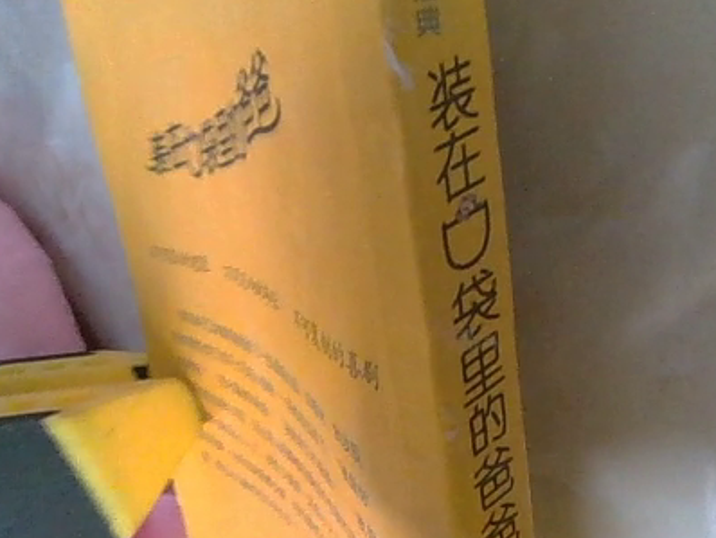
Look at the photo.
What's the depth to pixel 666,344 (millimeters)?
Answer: 94
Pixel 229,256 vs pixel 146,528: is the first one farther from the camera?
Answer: Nope
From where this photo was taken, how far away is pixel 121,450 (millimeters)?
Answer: 158
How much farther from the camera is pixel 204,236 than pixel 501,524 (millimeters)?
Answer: 55
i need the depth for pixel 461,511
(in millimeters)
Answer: 84
